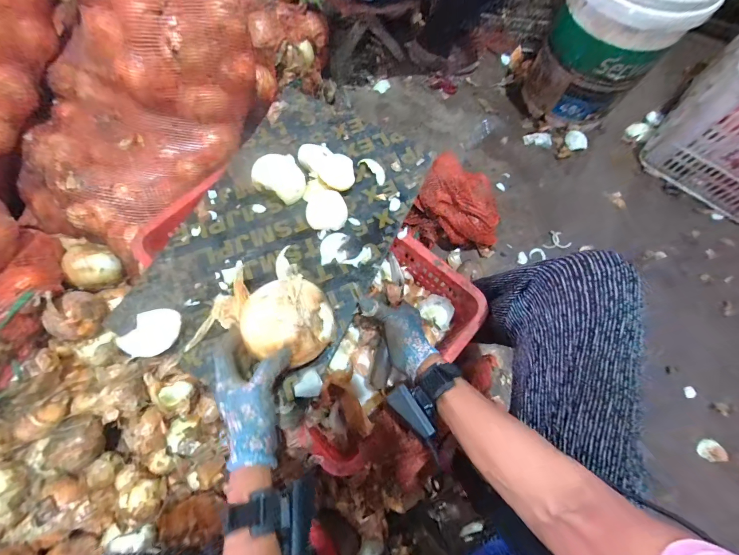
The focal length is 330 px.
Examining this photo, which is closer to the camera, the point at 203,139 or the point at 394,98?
the point at 203,139

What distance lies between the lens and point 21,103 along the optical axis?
616 millimetres

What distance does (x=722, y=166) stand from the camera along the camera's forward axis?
85.7 cm

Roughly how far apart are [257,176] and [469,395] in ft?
1.521

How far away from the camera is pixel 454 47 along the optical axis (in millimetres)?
1111

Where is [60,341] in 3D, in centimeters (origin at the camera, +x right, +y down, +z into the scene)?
(-56.9, 11.8, 60.4)

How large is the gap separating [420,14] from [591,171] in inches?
28.74

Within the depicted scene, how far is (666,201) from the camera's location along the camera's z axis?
95.9 cm

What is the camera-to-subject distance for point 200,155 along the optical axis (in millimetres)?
732

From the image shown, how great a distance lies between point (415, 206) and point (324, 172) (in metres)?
0.327

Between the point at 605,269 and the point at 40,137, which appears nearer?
the point at 605,269

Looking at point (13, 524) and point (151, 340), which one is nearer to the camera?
point (151, 340)

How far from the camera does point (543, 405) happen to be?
1.182 ft

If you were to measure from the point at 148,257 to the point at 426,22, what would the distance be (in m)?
1.103

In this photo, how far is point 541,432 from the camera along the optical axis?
358 mm

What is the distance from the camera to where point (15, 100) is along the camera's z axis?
0.602 metres

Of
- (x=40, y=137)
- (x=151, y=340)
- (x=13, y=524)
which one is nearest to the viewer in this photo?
(x=151, y=340)

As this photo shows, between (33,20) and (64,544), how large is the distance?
976 millimetres

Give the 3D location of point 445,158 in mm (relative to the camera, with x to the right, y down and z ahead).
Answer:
(189, -294, 813)

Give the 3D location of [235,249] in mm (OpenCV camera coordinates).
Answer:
(-222, -47, 542)

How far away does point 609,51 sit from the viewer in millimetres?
759

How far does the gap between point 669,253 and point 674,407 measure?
0.390 meters

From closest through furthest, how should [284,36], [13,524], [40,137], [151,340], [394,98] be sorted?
[151,340]
[13,524]
[40,137]
[284,36]
[394,98]
